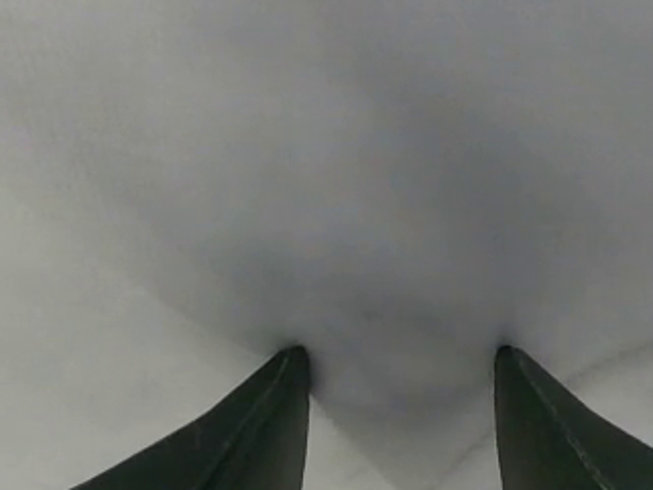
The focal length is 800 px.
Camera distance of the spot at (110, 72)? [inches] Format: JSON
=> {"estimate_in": 4.6}
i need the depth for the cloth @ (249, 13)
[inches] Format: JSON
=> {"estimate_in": 4.3}
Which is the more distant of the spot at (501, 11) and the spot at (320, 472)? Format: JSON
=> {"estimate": "spot at (320, 472)"}
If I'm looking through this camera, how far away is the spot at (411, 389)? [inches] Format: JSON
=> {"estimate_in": 6.1}
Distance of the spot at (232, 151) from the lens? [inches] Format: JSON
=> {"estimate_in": 4.9}
